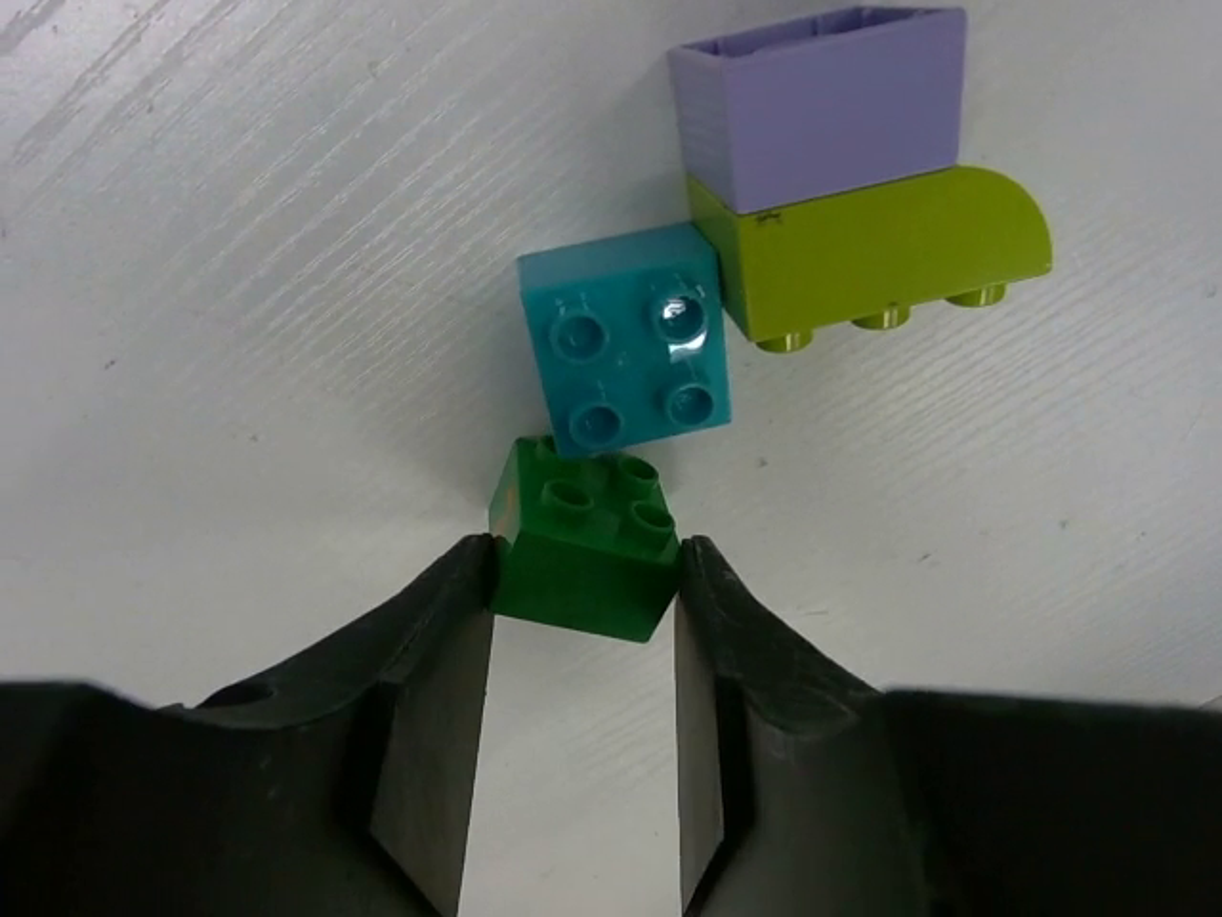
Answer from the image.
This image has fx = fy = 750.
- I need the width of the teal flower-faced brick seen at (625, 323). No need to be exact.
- 3 centimetres
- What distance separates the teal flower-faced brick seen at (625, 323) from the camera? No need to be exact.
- 12 centimetres
